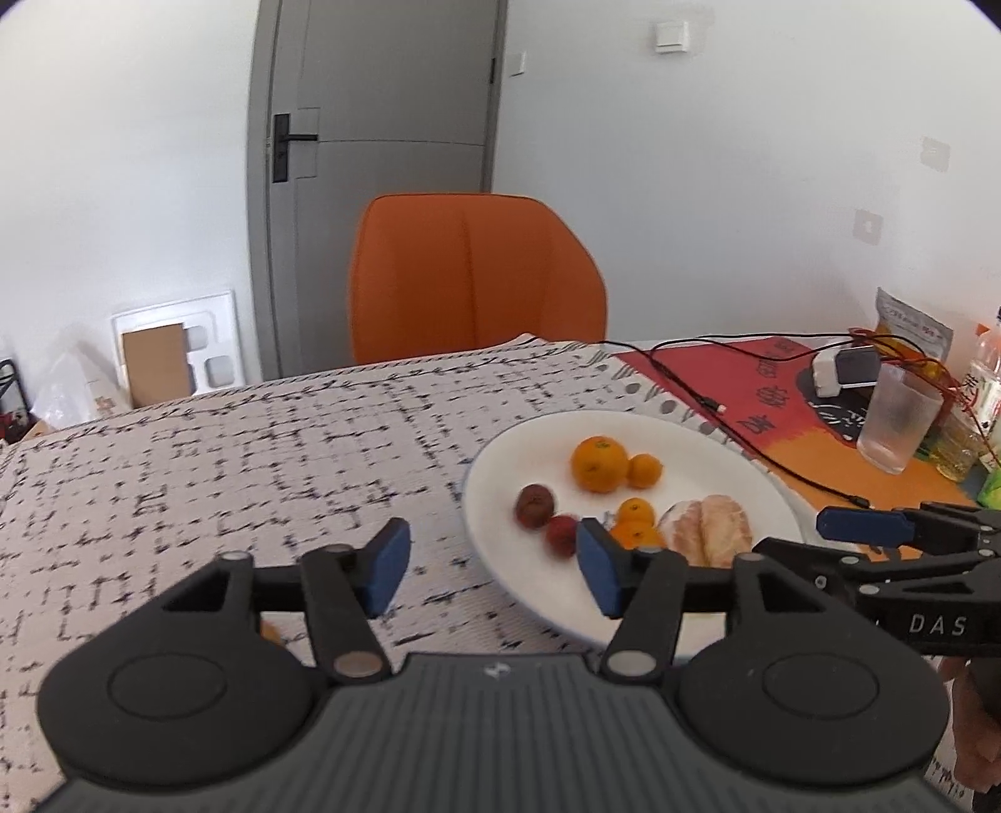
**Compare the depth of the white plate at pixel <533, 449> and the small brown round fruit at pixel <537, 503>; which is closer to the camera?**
small brown round fruit

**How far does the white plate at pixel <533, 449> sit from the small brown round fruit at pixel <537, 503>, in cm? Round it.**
5

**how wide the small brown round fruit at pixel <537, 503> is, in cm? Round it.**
2

